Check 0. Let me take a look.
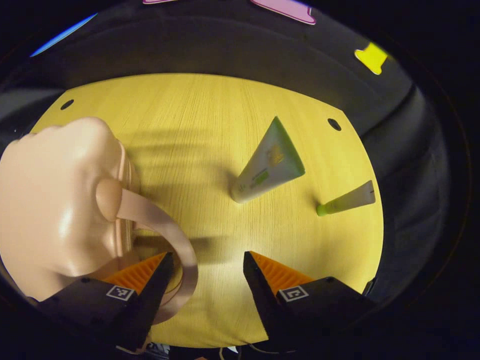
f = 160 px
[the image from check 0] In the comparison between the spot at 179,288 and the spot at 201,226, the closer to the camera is the spot at 179,288.
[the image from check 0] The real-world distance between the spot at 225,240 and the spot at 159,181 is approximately 5.2 inches.
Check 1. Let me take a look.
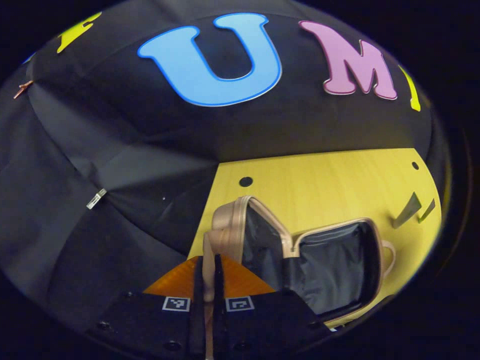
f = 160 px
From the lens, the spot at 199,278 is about 3.9 inches away.
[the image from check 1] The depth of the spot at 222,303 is 2.7 inches.
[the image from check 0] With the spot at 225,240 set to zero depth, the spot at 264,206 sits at 1.3 inches.
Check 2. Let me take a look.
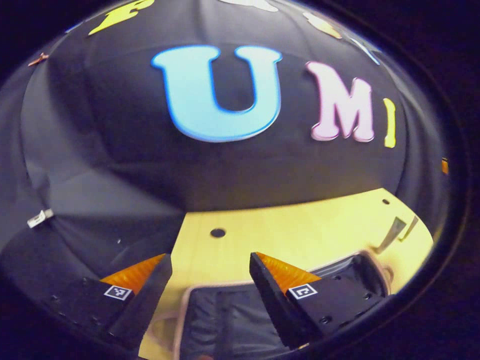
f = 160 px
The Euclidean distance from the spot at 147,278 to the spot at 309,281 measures 4.5 inches.
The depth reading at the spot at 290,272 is 3.9 inches.
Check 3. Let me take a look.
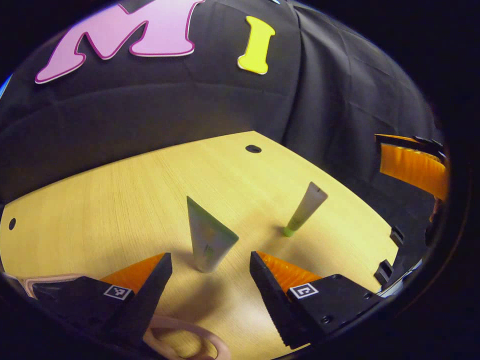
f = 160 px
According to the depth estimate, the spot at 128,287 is 2.2 inches from the camera.
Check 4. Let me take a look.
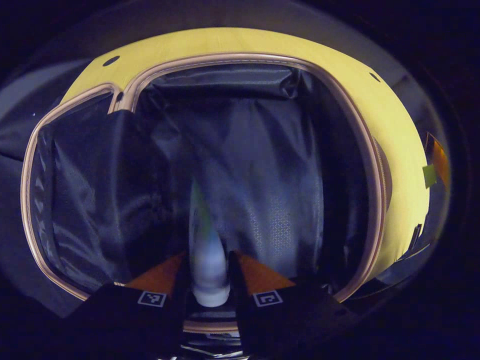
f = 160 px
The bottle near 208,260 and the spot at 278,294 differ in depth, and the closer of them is the spot at 278,294.
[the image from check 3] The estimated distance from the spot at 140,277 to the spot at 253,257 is 3.8 inches.
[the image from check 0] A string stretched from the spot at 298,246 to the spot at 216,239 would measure 5.3 inches.
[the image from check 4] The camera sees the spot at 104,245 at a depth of 3.7 inches.
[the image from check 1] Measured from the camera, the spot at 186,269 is 4.3 inches away.
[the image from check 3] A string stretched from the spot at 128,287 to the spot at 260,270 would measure 3.9 inches.
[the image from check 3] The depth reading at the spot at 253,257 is 5.1 inches.
